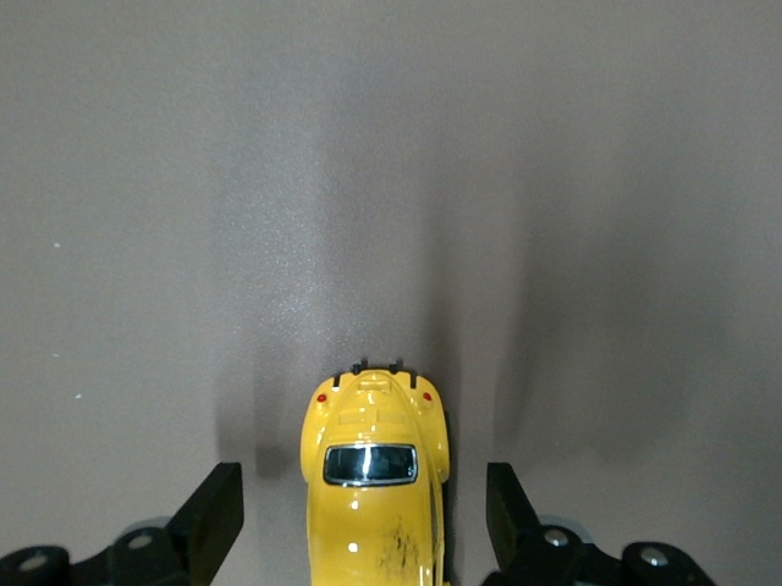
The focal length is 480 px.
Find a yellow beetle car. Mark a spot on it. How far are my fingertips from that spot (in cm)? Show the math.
Where the fingertips would meet: at (365, 477), depth ~ 16.4 cm
Yellow beetle car: at (375, 487), depth ~ 12.5 cm
Forward = object depth - fingertip depth = 12.5 - 16.4 = -3.9 cm
Right of the fingertips ~ 0.5 cm
Down from the fingertips ~ -1.2 cm
Total distance = sqrt(forward**2 + right**2 + down**2) = sqrt((-3.9)**2 + 0.5**2 + (-1.2)**2) = 4.1 cm
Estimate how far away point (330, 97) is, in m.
0.15
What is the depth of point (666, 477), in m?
0.16
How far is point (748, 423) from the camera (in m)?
0.15
